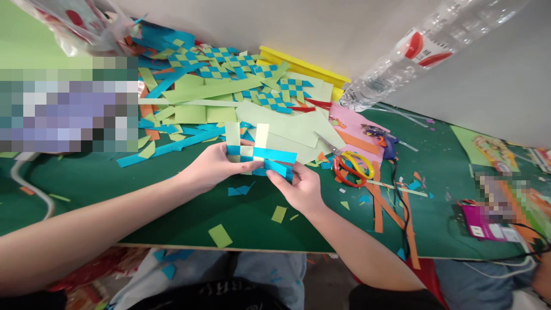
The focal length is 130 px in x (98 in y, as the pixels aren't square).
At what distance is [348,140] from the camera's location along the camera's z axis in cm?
35.8

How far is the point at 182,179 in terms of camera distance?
0.531 feet

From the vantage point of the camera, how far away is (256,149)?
19.9 cm

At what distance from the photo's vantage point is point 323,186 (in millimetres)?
288

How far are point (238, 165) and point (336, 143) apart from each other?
10.29 inches

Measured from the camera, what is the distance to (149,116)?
0.25 m

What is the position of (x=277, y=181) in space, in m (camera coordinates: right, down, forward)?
(-0.001, 0.047, 0.188)

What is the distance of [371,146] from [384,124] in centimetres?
14.5

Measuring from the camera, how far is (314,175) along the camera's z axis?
19.6cm

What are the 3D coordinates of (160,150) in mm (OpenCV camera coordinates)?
(-206, -13, 236)

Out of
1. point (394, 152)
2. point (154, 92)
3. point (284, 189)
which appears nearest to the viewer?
point (284, 189)

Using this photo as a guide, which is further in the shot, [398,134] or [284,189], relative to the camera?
[398,134]

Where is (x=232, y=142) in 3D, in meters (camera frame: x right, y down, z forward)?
(-0.065, -0.027, 0.194)

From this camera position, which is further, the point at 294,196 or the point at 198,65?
the point at 198,65

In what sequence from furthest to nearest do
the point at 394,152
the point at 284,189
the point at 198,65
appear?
the point at 394,152 → the point at 198,65 → the point at 284,189

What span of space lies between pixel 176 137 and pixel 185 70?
204 millimetres

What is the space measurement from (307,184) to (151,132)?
0.976ft

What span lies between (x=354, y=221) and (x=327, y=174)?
0.13 metres

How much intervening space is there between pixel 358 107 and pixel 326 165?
0.915 feet

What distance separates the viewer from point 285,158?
0.19 metres

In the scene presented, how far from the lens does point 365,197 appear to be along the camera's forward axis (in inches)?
11.94

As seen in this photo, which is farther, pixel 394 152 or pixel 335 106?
pixel 335 106

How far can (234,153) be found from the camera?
0.20 m
